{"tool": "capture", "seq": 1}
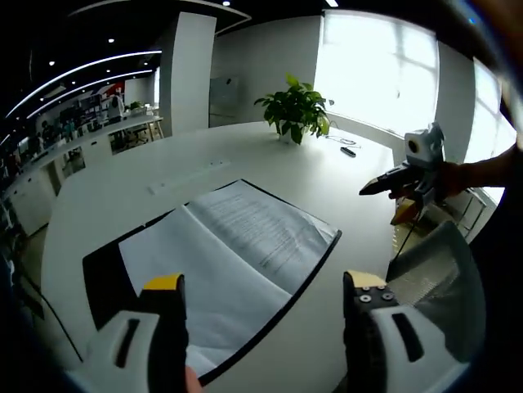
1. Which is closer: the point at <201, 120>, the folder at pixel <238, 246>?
the folder at pixel <238, 246>
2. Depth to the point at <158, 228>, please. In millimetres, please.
approx. 307 mm
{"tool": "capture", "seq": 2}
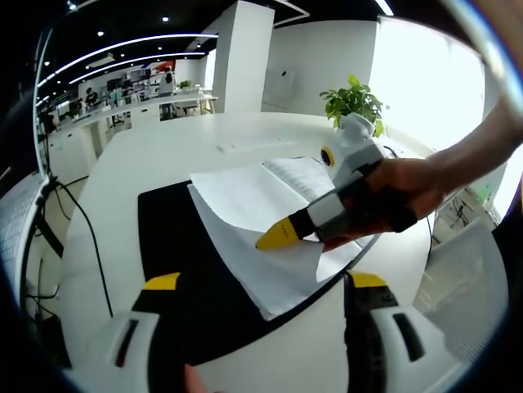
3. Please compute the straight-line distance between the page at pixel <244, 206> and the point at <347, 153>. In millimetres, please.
approx. 193 mm
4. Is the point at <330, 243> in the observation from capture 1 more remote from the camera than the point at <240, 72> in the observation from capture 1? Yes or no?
no
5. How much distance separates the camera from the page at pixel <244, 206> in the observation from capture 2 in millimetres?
approx. 301 mm
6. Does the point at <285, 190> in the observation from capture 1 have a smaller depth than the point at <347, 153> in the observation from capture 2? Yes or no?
no
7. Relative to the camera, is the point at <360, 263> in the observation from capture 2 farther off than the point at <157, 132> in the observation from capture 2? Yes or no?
no
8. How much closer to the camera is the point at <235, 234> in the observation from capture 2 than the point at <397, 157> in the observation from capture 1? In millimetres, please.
1491 mm
